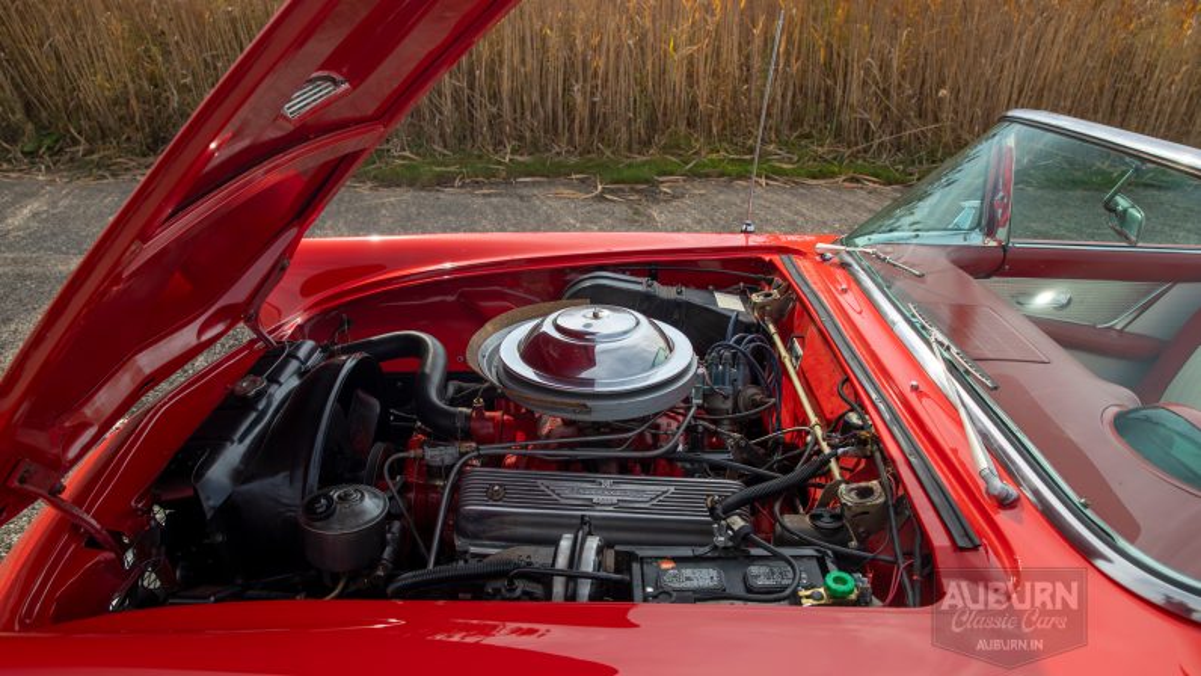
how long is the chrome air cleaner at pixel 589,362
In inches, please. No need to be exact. 16 inches
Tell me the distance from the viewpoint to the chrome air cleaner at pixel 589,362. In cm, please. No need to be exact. 159 centimeters
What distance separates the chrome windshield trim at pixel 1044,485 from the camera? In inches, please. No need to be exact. 50 inches
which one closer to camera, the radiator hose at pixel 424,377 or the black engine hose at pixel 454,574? the black engine hose
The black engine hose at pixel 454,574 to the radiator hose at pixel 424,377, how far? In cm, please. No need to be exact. 57 centimeters
